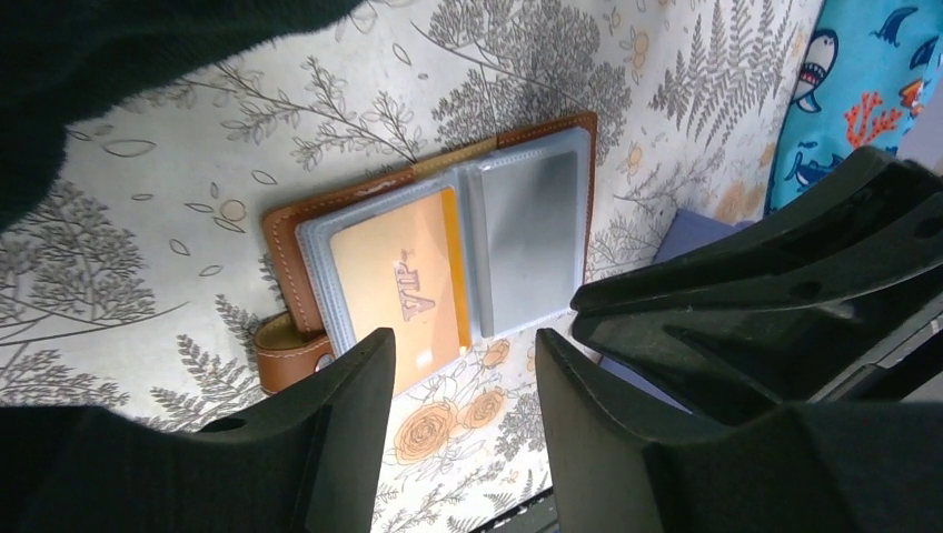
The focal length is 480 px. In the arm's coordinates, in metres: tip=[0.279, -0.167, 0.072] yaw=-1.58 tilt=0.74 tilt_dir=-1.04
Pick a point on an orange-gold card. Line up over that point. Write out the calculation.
Orange-gold card: pixel (397, 250)
Where the gripper would land: (390, 272)
Offset right in the picture ≈ 0.005 m
Offset up in the picture ≈ 0.008 m
Picture right, in the arm's axes = (cos(yaw), sin(yaw)) = (cos(-1.58), sin(-1.58)) = (-0.009, -1.000)
Picture up, in the arm's axes = (-sin(yaw), cos(yaw)) = (1.000, -0.009)
Move = offset right · picture right + offset up · picture up = 0.005 · (-0.009, -1.000) + 0.008 · (1.000, -0.009) = (0.008, -0.005) m
Goal = tip + move = (0.279, -0.167) + (0.008, -0.005) = (0.287, -0.172) m
Length of the move = √(0.008² + (-0.005)²) = 0.009 m
Lined up before moving (within 0.02 m)? 0.009 < 0.02, so yes
